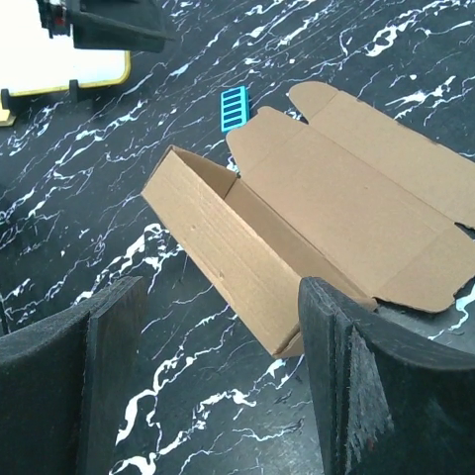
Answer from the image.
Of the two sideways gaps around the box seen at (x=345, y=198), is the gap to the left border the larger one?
Yes
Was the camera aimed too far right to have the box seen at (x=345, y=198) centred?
No
